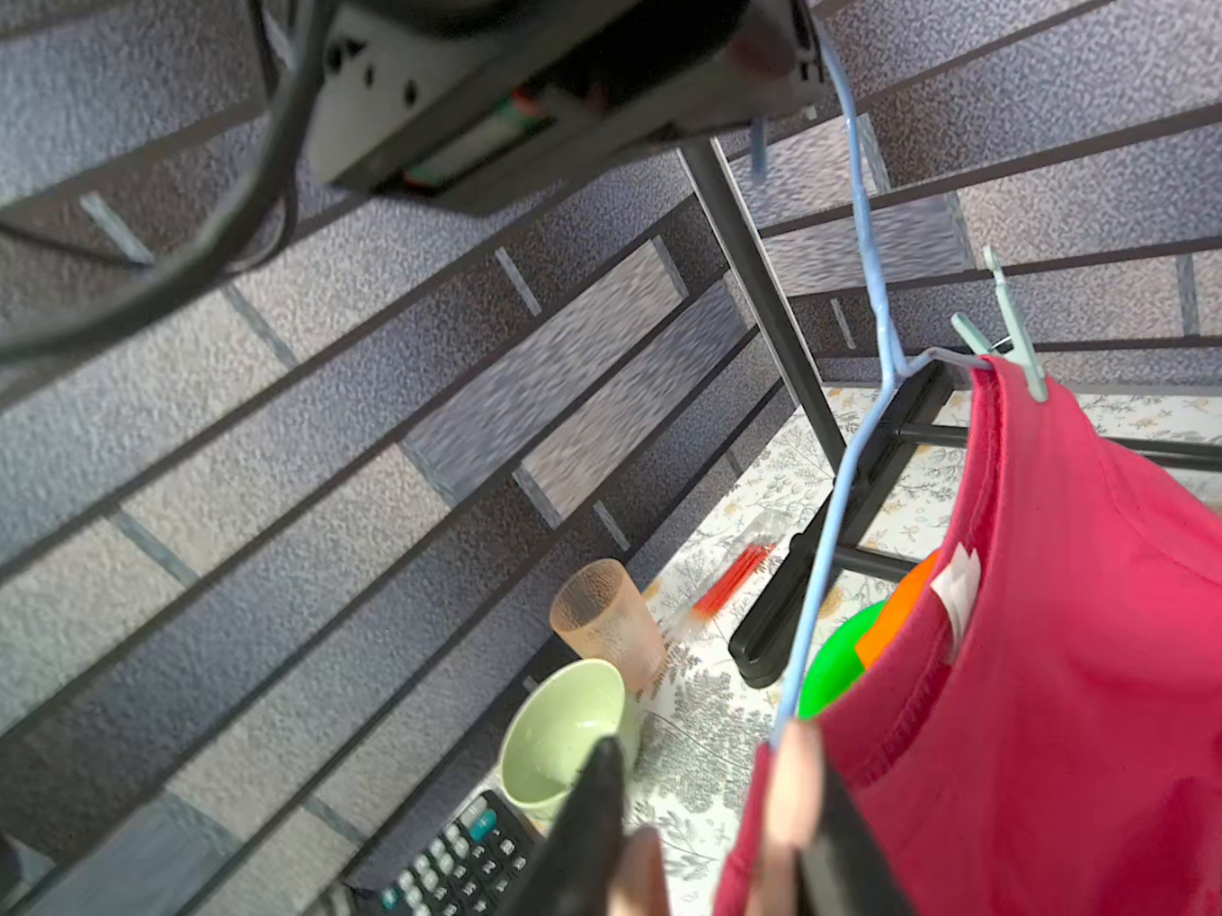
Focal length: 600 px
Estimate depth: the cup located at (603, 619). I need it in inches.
20.0
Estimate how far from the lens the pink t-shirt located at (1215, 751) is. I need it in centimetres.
25.7
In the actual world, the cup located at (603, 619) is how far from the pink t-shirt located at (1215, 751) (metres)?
0.391
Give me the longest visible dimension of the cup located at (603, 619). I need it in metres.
0.115
